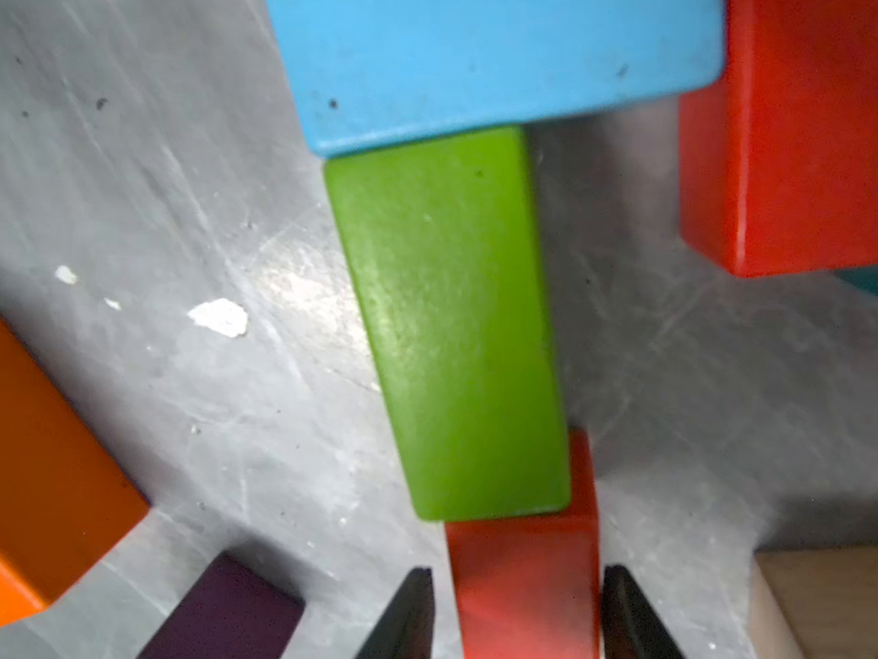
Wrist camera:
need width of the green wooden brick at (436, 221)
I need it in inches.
My estimate is 1.1 inches.

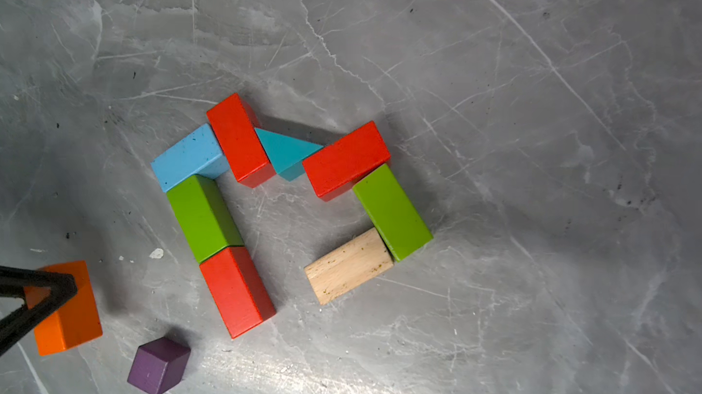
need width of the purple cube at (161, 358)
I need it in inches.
My estimate is 1.6 inches.

